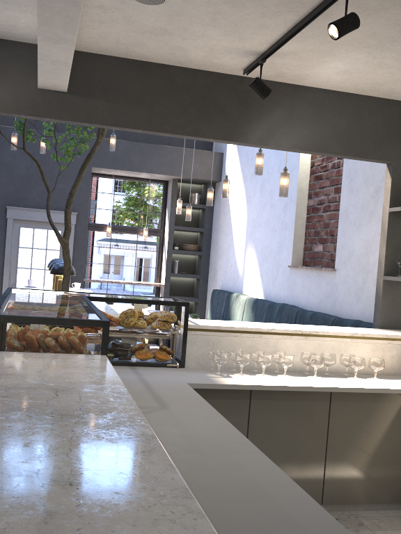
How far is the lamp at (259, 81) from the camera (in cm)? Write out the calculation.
Opposite edges: (259, 63), (269, 94)
Physical size: about 22.0 cm
Size in pixels = sqrt((269 - 259)^2 + (94 - 63)^2) = 33 px
Focal length: about 620 px
Distance = focal length * physical size / size in pixels = 620 * 22.0 / 33 = 413.3 cm
